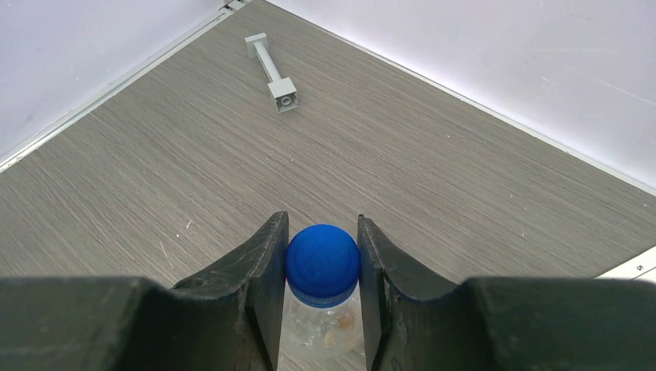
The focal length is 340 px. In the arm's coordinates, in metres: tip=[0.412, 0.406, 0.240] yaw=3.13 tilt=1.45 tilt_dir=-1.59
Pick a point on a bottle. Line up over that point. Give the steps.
Bottle: pixel (322, 332)
Going straight down, the gripper lands at: (326, 319)
Offset right in the picture ≈ -0.005 m
Offset up in the picture ≈ -0.012 m
Picture right, in the arm's axes = (cos(yaw), sin(yaw)) = (cos(3.13), sin(3.13)) = (-1.000, 0.012)
Picture up, in the arm's axes = (-sin(yaw), cos(yaw)) = (-0.012, -1.000)
Move = offset right · picture right + offset up · picture up = -0.005 · (-1.000, 0.012) + (-0.012) · (-0.012, -1.000) = (0.005, 0.012) m
Target = tip + move = (0.412, 0.406) + (0.005, 0.012) = (0.417, 0.418) m
Length of the move = √(0.005² + 0.012²) = 0.013 m
Lined up to begin with (within 0.02 m)? 0.013 < 0.02, so yes
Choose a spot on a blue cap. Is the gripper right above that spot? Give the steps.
Blue cap: pixel (322, 255)
Going straight down, the gripper lands at: (326, 319)
Offset right in the picture ≈ 0.000 m
Offset up in the picture ≈ -0.020 m (measured in the arm's xy plane; from this camera angle, the point appears above the landing spot)
Picture right, in the arm's axes = (cos(yaw), sin(yaw)) = (cos(3.13), sin(3.13)) = (-1.000, 0.012)
Picture up, in the arm's axes = (-sin(yaw), cos(yaw)) = (-0.012, -1.000)
Move = offset right · picture right + offset up · picture up = 0.000 · (-1.000, 0.012) + (-0.020) · (-0.012, -1.000) = (0.000, 0.020) m
Target = tip + move = (0.412, 0.406) + (0.000, 0.020) = (0.412, 0.426) m
Length of the move = √(0.000² + 0.020²) = 0.02000 m
Lined up (within 0.02 m)? 0.02000 ≥ 0.02, so no
